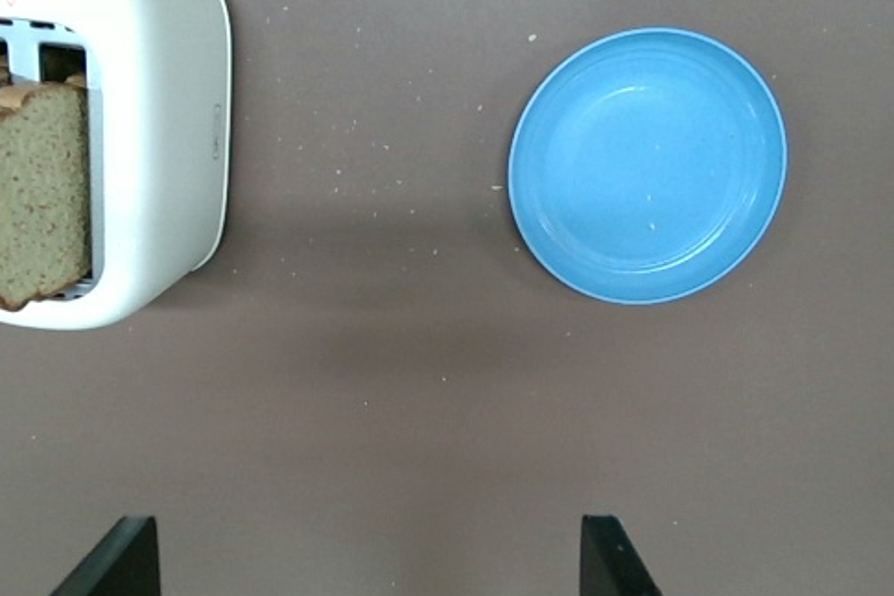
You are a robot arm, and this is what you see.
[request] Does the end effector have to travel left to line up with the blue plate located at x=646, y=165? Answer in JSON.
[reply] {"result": false}
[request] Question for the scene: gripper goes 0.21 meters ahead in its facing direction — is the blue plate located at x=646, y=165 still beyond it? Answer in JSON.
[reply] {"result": true}
